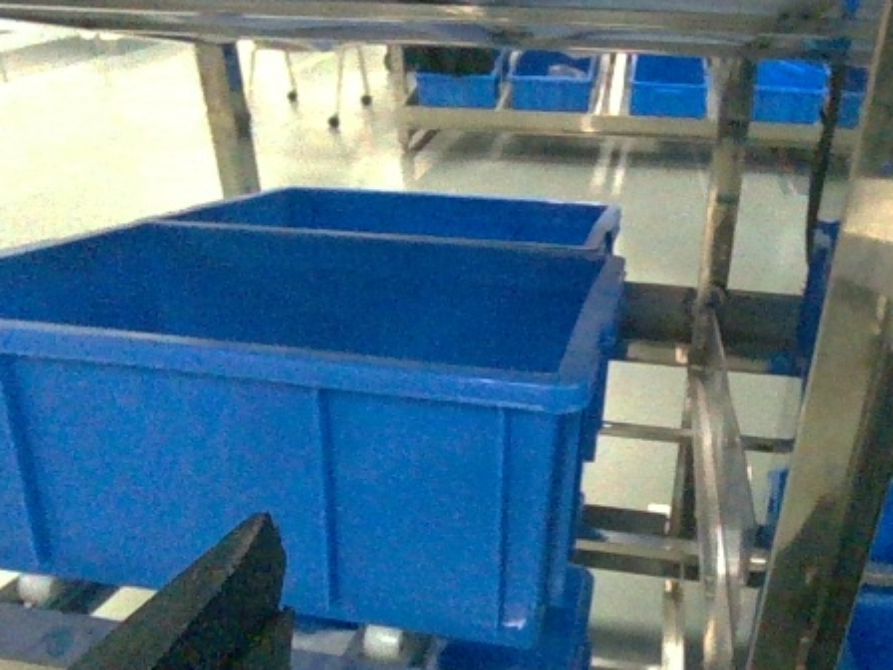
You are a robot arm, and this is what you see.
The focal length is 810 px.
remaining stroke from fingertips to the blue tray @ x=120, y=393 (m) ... 0.29
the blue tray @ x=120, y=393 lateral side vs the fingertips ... left
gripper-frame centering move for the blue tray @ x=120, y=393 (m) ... 0.24 to the left, then 0.17 down
